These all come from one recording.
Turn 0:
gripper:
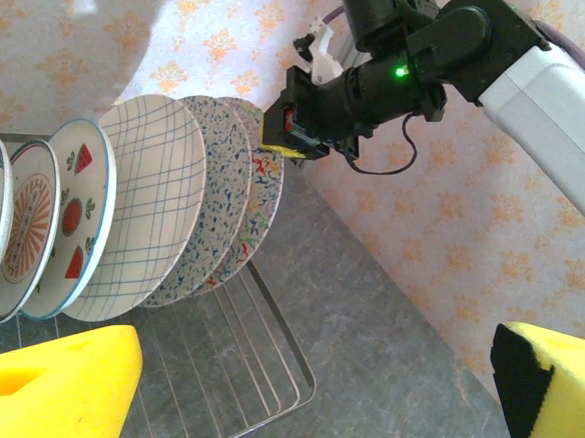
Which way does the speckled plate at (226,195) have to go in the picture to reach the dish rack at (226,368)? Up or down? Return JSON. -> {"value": "down"}
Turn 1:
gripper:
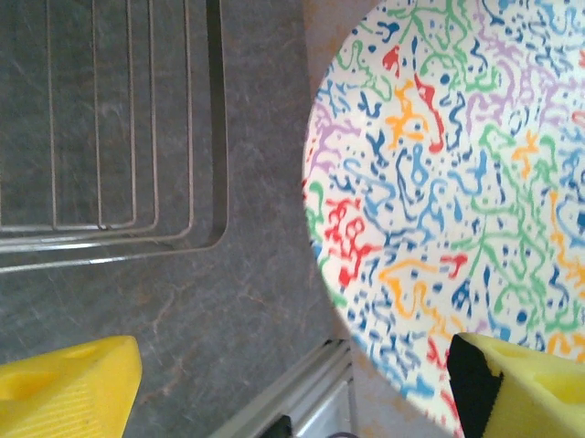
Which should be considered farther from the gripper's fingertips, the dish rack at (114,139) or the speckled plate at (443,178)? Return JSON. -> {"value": "dish rack"}
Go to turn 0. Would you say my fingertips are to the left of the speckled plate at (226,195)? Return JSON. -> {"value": false}
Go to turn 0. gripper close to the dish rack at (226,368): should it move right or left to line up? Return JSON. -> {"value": "left"}
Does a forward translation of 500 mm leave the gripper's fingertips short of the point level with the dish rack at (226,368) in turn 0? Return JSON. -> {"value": false}
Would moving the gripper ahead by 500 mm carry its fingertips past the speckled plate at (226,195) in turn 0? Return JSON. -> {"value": true}
